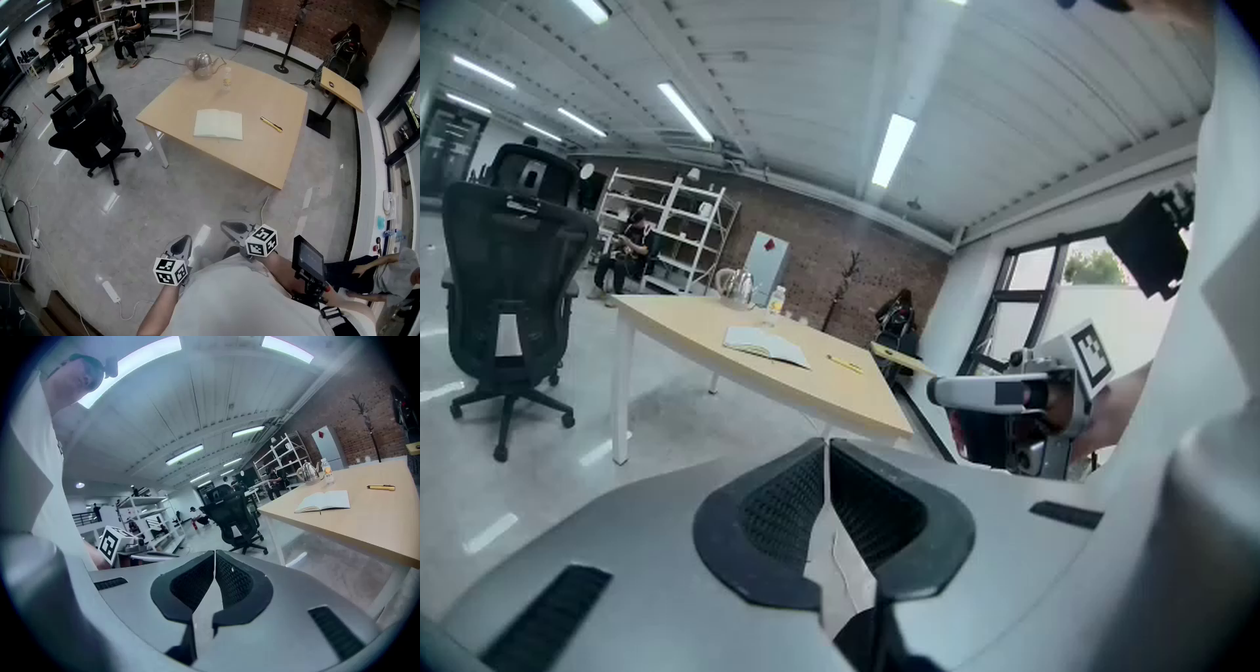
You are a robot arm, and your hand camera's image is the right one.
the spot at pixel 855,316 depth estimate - 3.85 metres.
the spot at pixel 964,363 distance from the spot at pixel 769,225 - 3.73 metres.
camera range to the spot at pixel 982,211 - 2.58 metres.
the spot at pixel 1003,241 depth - 2.53 metres.
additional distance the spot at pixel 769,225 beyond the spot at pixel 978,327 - 0.77 metres.
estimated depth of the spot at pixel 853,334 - 3.90 metres.
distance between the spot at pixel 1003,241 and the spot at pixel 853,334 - 2.65 metres.
